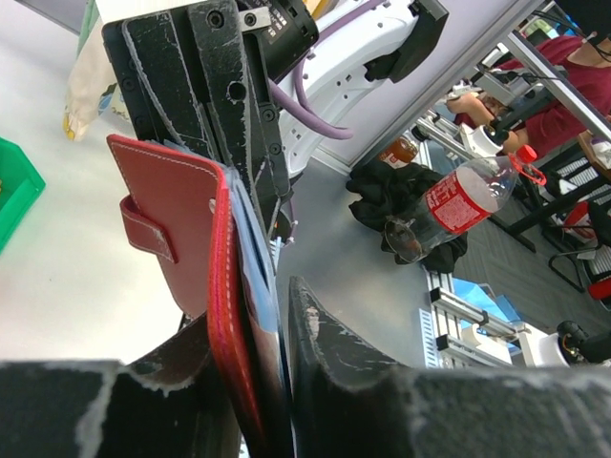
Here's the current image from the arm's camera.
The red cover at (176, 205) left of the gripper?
yes
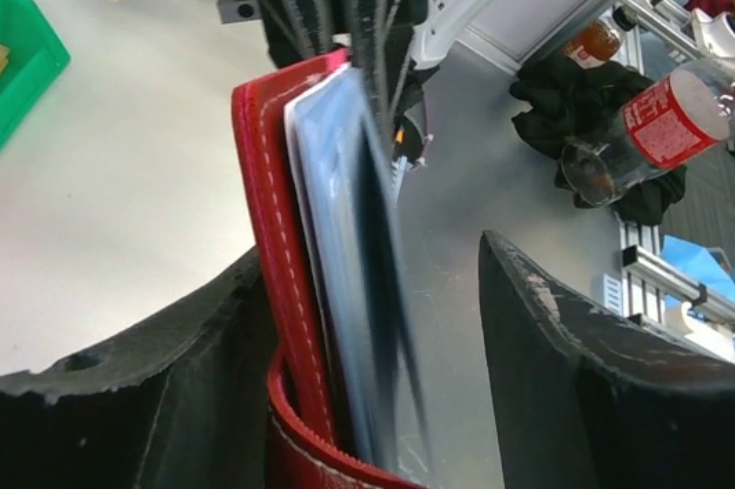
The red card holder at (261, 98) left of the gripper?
yes
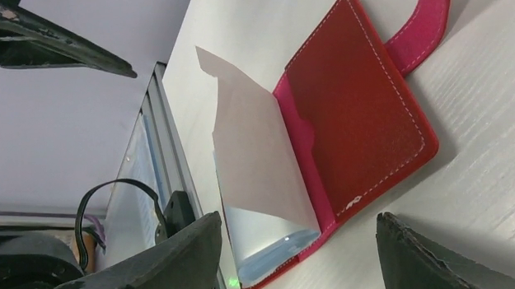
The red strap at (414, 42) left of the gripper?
no
